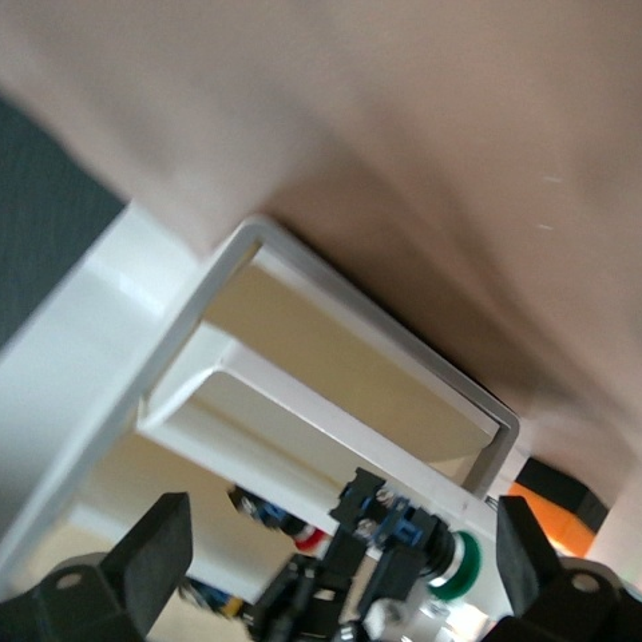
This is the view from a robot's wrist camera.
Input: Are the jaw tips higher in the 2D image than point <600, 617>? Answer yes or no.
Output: yes
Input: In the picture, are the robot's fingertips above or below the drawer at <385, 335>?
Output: below
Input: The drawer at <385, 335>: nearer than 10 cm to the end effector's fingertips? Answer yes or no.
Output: no
